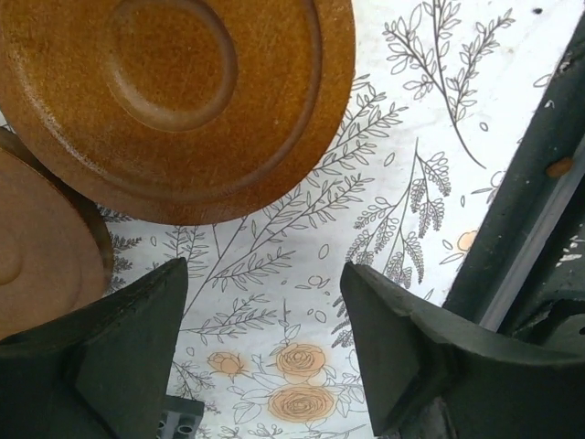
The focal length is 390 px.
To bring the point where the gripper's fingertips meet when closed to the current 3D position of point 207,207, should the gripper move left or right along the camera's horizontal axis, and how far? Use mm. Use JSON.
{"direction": "left", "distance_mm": 20}

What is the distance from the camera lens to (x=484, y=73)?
0.131 metres

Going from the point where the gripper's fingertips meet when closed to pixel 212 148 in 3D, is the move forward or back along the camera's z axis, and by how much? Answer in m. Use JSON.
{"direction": "back", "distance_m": 0.020}

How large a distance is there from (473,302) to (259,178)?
0.141 metres

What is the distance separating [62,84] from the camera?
115mm

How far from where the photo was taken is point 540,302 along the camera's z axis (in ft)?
0.621

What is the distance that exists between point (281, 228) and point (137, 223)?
5.9cm

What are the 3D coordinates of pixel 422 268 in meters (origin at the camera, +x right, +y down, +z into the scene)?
(0.057, 0.021, 0.175)

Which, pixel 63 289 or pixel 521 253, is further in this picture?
pixel 521 253

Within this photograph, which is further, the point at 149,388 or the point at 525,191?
the point at 525,191

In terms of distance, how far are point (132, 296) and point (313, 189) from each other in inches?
3.07

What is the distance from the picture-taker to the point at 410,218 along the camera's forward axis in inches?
6.33

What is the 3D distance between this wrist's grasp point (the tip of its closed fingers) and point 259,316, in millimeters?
48

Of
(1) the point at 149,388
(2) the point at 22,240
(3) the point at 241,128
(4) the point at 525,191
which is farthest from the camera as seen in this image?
(4) the point at 525,191

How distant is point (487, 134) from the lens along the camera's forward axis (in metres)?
0.142

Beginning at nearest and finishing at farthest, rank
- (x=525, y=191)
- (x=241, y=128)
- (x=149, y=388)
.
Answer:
(x=149, y=388) < (x=241, y=128) < (x=525, y=191)

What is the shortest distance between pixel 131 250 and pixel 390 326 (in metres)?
0.115

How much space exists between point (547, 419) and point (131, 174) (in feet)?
0.412

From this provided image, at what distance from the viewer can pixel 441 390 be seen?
0.227 ft

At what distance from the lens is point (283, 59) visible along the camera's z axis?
115 mm

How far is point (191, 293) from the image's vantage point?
178 millimetres

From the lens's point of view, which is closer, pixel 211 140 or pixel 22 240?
pixel 211 140

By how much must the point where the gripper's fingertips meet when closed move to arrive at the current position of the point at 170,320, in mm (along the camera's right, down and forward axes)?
(-30, 13, -23)

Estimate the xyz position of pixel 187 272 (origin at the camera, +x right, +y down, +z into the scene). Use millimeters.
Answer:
(-45, 23, 168)

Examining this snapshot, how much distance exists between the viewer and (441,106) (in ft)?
0.446

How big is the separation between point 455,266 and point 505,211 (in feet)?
0.116

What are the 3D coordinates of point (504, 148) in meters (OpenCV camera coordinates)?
(0.076, -0.026, 0.146)
